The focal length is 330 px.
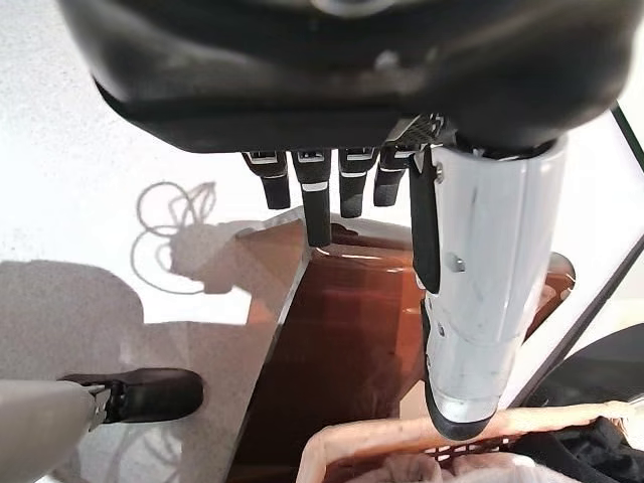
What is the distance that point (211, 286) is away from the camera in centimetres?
47.8

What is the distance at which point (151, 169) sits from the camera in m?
0.473

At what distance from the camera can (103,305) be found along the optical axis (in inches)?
16.73

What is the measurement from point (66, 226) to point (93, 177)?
0.073 meters

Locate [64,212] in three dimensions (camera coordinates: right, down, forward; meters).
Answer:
(-0.351, -0.032, 0.426)

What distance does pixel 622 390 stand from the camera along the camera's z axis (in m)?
0.362

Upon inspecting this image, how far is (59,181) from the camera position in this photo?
0.429 meters

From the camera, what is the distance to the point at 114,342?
1.387 feet

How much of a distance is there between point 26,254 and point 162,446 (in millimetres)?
298

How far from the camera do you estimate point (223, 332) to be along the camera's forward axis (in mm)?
474

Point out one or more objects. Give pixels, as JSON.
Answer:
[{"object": "brown panel", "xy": [347, 347]}]

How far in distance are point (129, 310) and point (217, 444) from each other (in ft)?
0.716

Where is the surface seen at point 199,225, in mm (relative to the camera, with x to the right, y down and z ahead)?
(-198, -17, 485)

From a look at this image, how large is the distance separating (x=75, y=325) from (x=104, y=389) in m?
0.100

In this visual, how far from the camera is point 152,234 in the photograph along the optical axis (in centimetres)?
45.9
